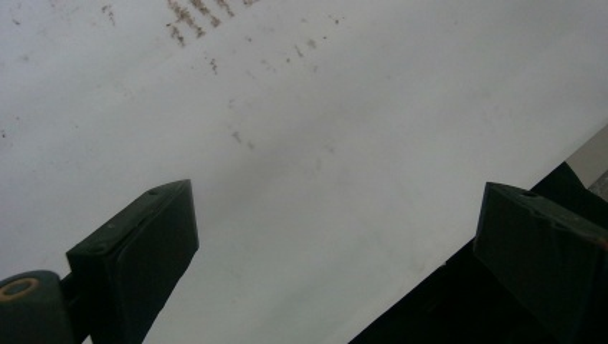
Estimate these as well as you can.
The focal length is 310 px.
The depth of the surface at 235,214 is 19.9 cm.
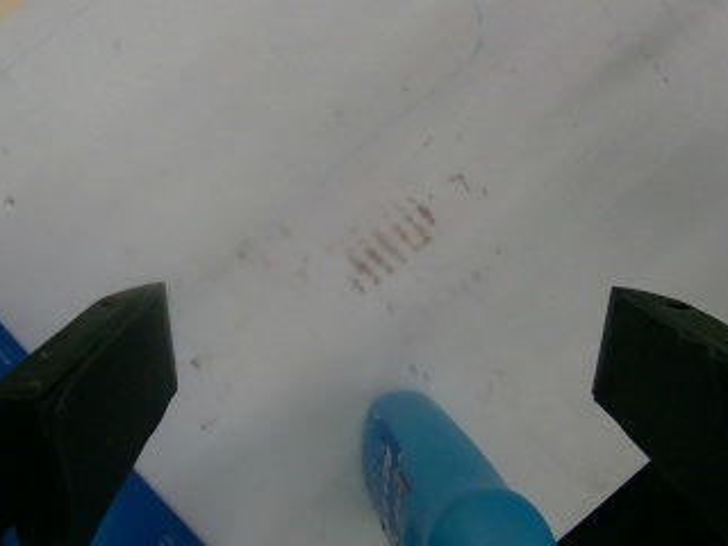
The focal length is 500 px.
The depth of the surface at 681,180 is 36.3 cm.
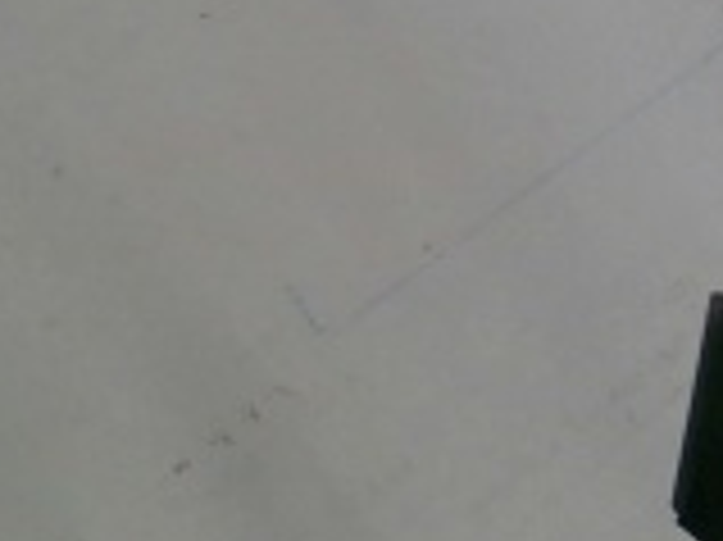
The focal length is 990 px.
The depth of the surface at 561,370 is 24.9 cm.
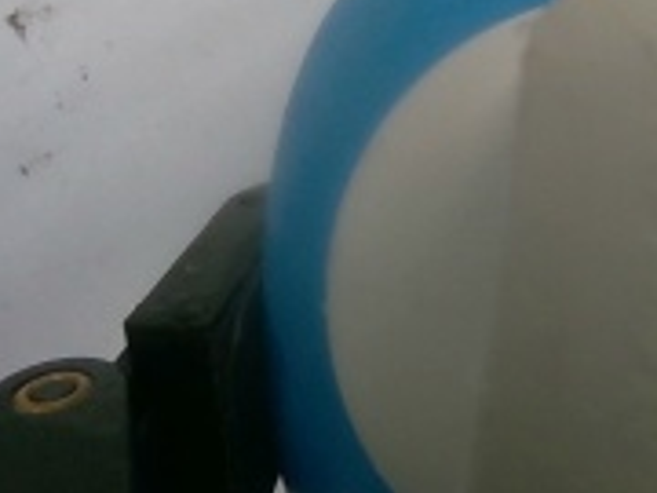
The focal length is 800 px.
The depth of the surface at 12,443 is 6.8 cm.
